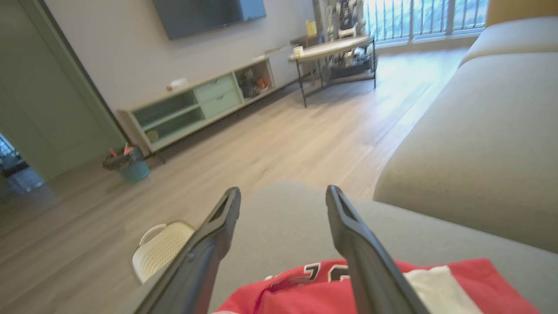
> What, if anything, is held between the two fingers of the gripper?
Nothing is held between them
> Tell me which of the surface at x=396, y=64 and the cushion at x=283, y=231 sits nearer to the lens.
The cushion at x=283, y=231.
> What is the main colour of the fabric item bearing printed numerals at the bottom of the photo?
The fabric item is mainly red.
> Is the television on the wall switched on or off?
Switched off
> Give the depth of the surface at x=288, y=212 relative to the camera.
18.1 inches.
